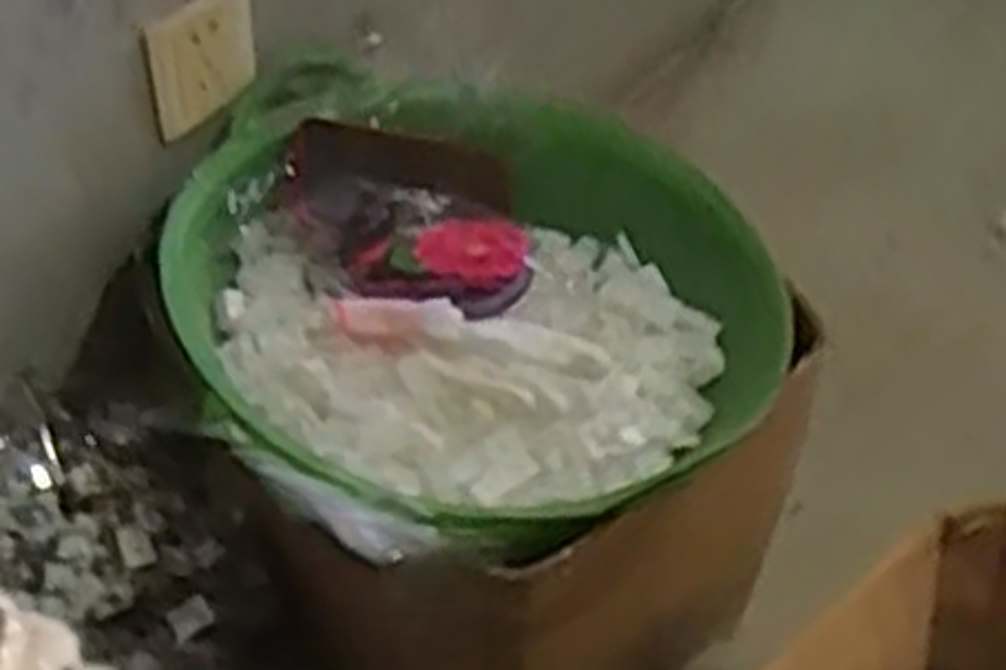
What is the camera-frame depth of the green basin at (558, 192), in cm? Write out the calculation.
Edge pixels: (164, 306), (793, 306)
Real size across the line of sight ~ 40.4 cm
Size in pixels = 793 - 164 = 629 px
Focal length ~ 1550 px
Depth = focal length * real size / size in pixels = 1550 * 40.4 / 629 = 99.6 cm
